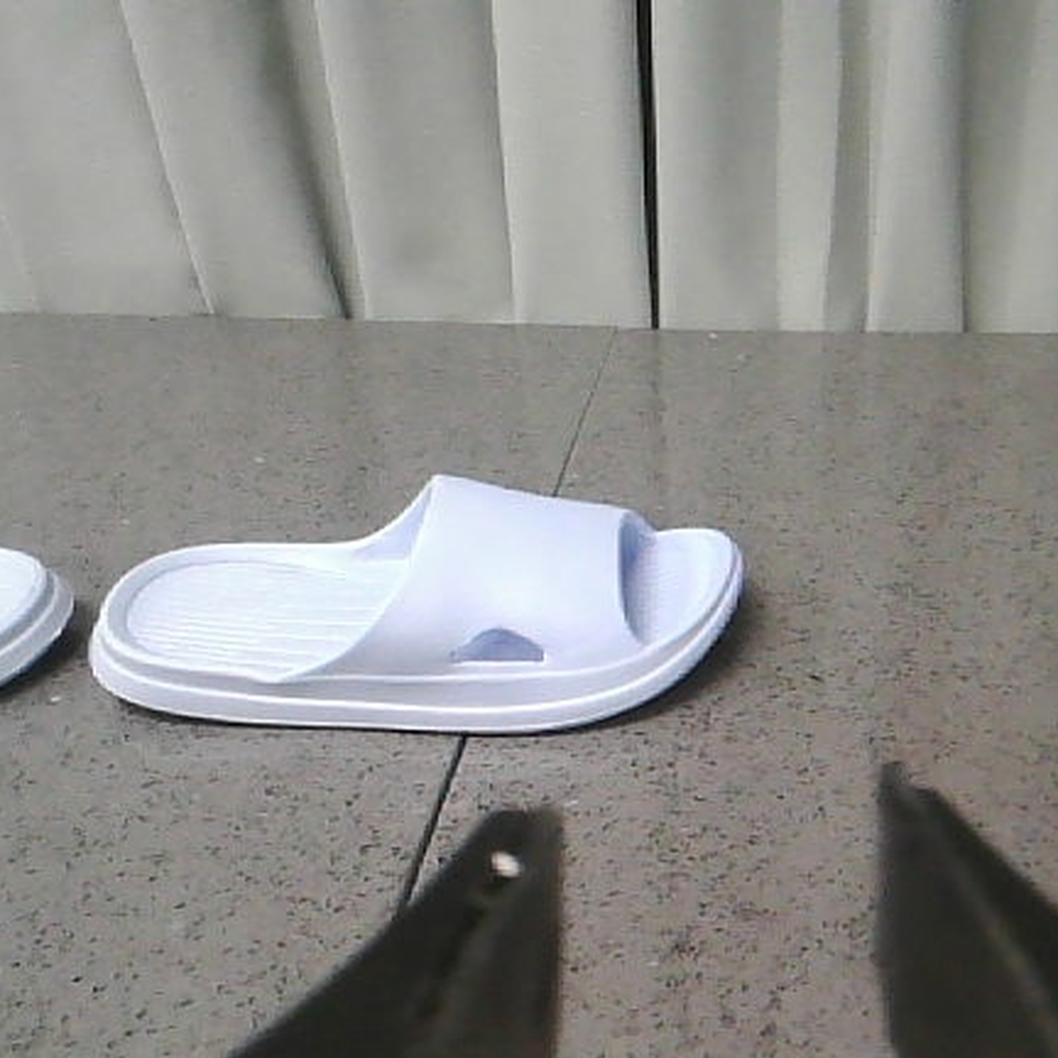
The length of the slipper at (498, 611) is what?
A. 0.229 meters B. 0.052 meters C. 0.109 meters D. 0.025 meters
A
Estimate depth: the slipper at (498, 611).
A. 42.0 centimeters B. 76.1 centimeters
A
